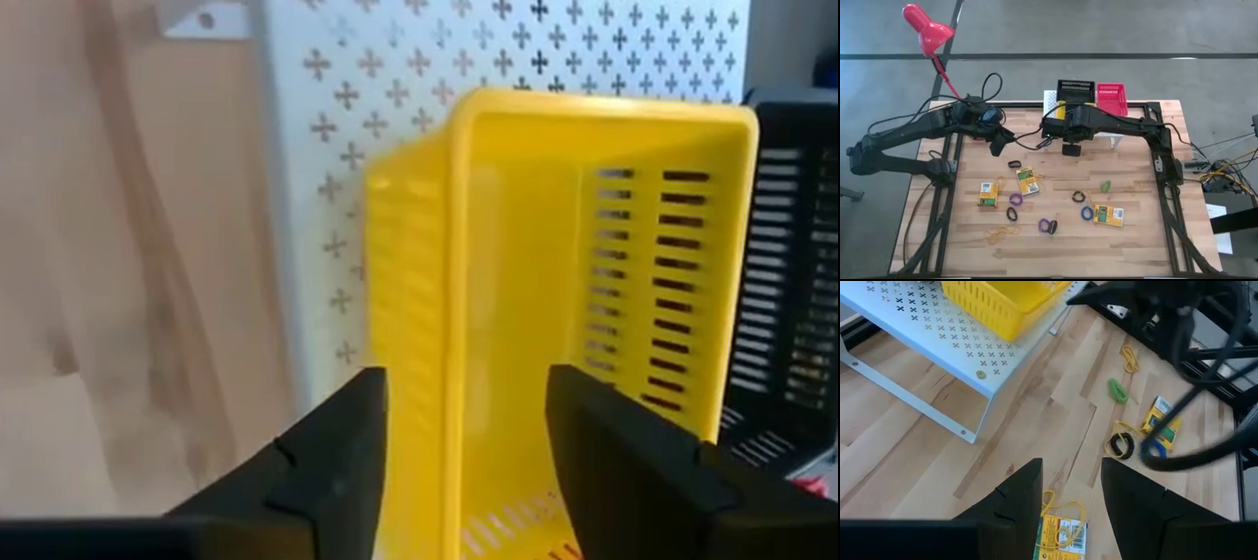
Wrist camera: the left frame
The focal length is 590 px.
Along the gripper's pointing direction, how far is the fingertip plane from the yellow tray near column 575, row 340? 11.0 cm.
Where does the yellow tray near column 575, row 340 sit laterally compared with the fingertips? Right by 4.7 cm.
